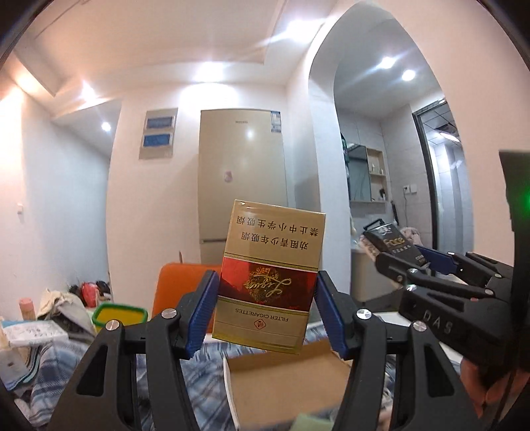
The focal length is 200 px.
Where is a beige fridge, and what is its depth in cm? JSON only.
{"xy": [241, 163], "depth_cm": 114.3}
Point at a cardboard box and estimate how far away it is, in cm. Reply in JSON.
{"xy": [273, 249], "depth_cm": 11.3}
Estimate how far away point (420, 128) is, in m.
1.473
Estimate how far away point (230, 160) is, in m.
1.129
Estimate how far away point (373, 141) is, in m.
1.982
